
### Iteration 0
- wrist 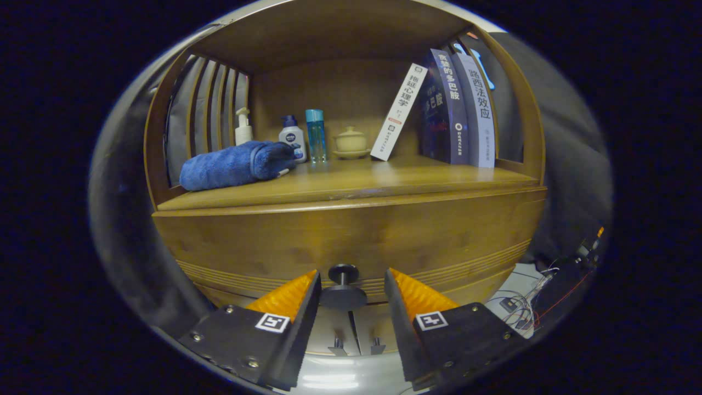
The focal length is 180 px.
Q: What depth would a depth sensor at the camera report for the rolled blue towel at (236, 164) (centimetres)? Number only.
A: 18.2
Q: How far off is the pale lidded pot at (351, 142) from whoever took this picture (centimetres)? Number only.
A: 35.5
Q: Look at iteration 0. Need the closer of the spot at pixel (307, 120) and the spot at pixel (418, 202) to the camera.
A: spot at pixel (418, 202)
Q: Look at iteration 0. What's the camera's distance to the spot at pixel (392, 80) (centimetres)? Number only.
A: 37.9

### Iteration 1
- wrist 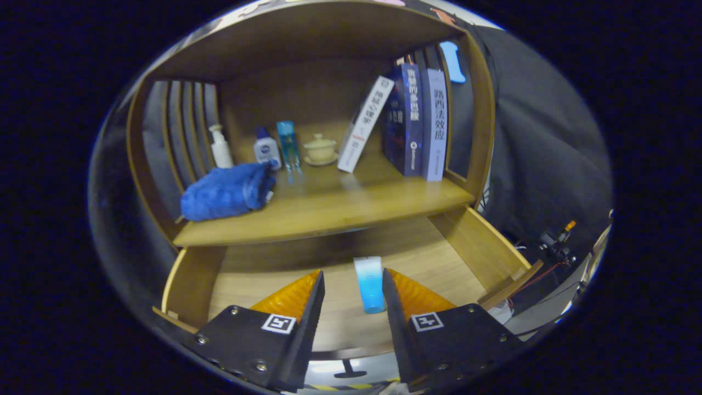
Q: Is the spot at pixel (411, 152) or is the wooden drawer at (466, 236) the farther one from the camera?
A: spot at pixel (411, 152)
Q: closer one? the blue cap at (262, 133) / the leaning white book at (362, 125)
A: leaning white book
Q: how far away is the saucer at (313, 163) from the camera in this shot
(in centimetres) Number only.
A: 42.2

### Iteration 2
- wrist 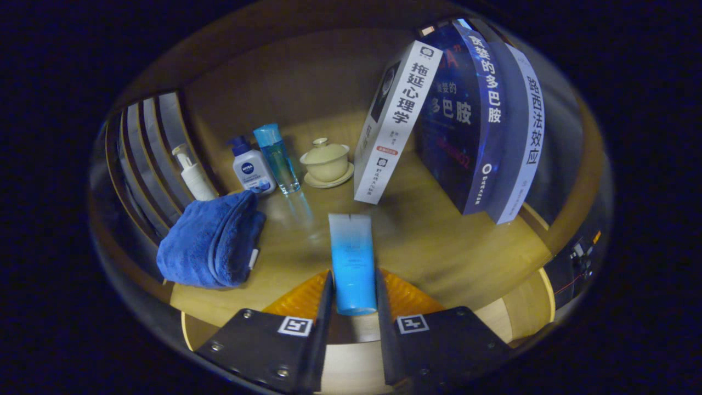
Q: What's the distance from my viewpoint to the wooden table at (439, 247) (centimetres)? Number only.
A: 16.7
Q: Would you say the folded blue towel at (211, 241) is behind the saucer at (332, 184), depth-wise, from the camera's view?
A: No
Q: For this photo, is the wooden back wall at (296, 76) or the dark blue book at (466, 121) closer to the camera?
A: dark blue book

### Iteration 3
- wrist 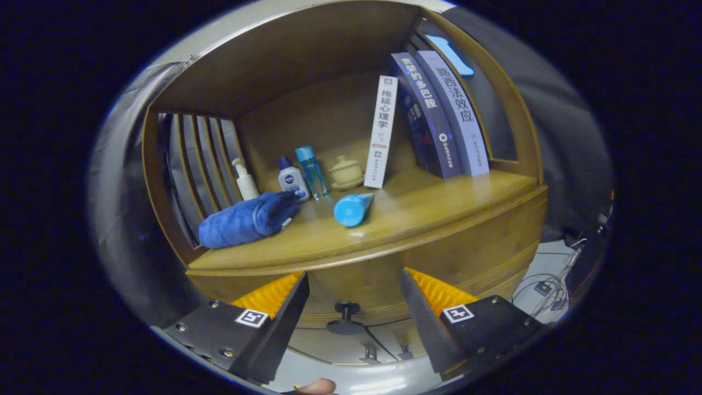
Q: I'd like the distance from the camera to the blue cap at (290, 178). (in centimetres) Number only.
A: 41.6
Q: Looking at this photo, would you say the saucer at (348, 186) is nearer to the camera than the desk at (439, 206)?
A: No
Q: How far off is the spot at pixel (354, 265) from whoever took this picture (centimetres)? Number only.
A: 14.1
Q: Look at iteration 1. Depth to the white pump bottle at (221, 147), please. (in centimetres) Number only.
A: 33.4
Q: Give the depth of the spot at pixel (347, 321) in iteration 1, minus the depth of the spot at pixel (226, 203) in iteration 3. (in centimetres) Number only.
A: -13.4
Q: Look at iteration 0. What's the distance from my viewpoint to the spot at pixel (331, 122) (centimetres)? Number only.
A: 42.7
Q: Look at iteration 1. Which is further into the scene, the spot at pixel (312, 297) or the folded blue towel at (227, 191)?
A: folded blue towel at (227, 191)
